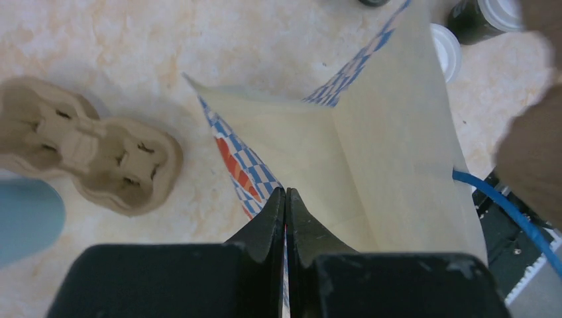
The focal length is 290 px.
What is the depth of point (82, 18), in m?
0.39
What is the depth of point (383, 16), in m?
0.43
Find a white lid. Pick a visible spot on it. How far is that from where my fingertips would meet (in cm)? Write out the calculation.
Where the fingertips would meet: at (285, 196), depth ≈ 14.9 cm
White lid: at (445, 42), depth ≈ 39.3 cm
Ahead = object depth - fingertip depth = 39.3 - 14.9 = 24.4 cm
Right of the fingertips ≈ 22.1 cm
Down from the fingertips ≈ -18.0 cm
Straight-line distance = sqrt(ahead^2 + right^2 + down^2) = sqrt(24.4^2 + 22.1^2 + (-18.0)^2) = 37.5 cm
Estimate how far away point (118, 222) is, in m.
0.39
